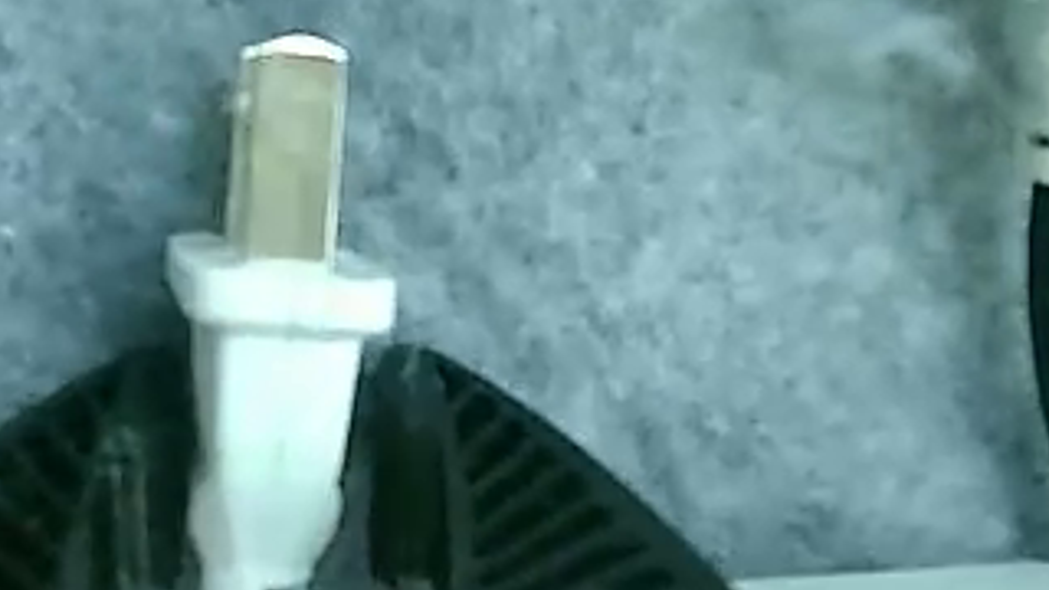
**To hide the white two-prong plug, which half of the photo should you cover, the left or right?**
left

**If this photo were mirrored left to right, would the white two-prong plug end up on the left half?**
no

